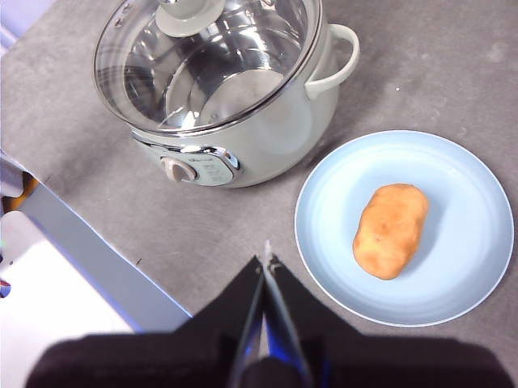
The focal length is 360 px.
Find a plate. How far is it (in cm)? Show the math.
Location: (324, 202)
Endpoints: (404, 130), (404, 326)
Apparent span = 326 - 130 = 196 px
Actual span ~ 19.8 cm
Depth = focal length * actual span / apparent span = 360 * 19.8 / 196 = 36.4 cm
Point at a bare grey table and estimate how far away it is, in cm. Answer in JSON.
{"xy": [202, 234], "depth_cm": 43.9}
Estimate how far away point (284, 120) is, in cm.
34.5
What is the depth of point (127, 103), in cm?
37.7
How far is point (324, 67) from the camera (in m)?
0.341
